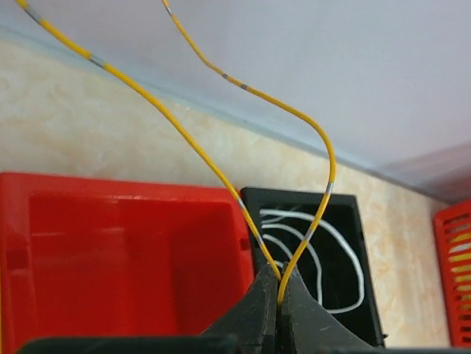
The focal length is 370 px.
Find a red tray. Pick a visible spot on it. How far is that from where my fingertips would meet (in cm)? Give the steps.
Where the fingertips would meet: at (280, 274), depth ≈ 14.9 cm
Red tray: at (105, 258), depth ≈ 23.2 cm
Forward = object depth − fingertip depth = 23.2 − 14.9 = 8.3 cm
Right of the fingertips ≈ -10.9 cm
Down from the fingertips ≈ 0.1 cm
Distance = √(forward² + right² + down²) = √(8.3² + (-10.9)² + 0.1²) = 13.7 cm
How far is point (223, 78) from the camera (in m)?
0.300
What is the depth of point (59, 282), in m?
0.212
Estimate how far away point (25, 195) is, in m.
0.146
